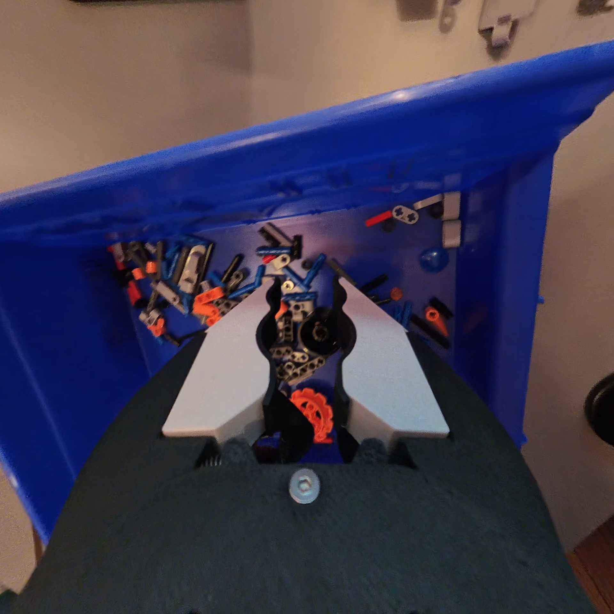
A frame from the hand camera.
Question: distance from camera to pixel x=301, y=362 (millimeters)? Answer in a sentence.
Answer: The camera is separated from pixel x=301, y=362 by 202 millimeters.

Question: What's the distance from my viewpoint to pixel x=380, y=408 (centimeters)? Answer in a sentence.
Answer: In this image, the depth of pixel x=380, y=408 is roughly 6.7 centimeters.

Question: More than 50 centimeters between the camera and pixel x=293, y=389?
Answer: nope

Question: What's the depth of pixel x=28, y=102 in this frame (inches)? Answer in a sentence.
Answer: The distance between the lens and pixel x=28, y=102 is 7.7 inches.

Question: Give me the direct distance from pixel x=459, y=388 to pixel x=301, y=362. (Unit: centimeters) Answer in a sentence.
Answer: The 3D distance between pixel x=459, y=388 and pixel x=301, y=362 comes to 13.9 centimeters.

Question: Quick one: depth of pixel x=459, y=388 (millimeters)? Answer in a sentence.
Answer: Along the camera's viewing axis, pixel x=459, y=388 is 73 millimeters out.

